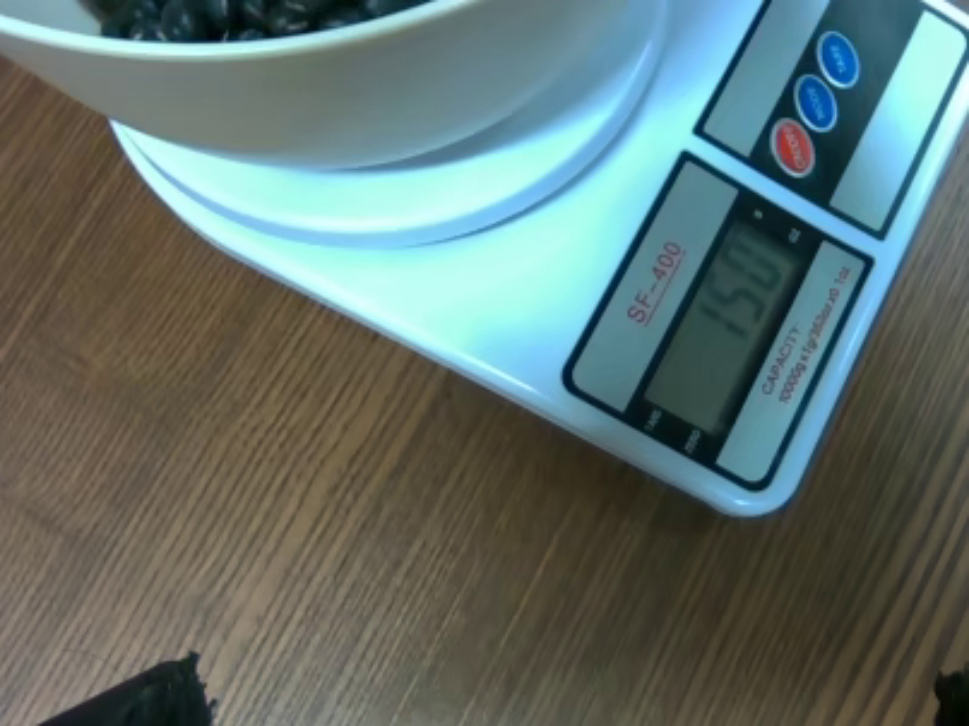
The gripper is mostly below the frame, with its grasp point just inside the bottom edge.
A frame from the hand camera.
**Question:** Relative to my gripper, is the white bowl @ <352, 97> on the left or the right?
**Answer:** left

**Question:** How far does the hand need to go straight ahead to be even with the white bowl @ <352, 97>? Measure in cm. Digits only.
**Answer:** 5.8

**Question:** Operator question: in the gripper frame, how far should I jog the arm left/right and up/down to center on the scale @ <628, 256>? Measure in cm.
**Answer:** 1.0 right, 2.8 up

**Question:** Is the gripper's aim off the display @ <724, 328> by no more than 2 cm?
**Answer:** No

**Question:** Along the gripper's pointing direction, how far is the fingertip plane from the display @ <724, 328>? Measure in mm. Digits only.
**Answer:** 109

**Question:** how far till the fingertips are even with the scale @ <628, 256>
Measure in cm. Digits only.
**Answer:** 11.6

